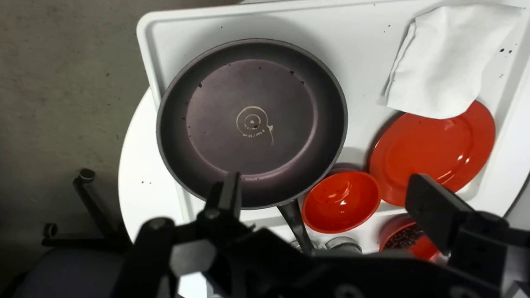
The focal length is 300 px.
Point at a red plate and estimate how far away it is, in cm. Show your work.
Position in the image: (435, 153)
Endpoints: (368, 170), (495, 133)
Size in the image = √((495 − 368)² + (170 − 133)²) = 132 px
True size ≈ 26.9 cm
Distance from the camera = focal length × true size / size in the image = 300 × 26.9 / 132 = 61.1 cm
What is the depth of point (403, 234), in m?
0.665
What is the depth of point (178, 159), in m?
0.536
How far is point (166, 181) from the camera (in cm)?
60.0
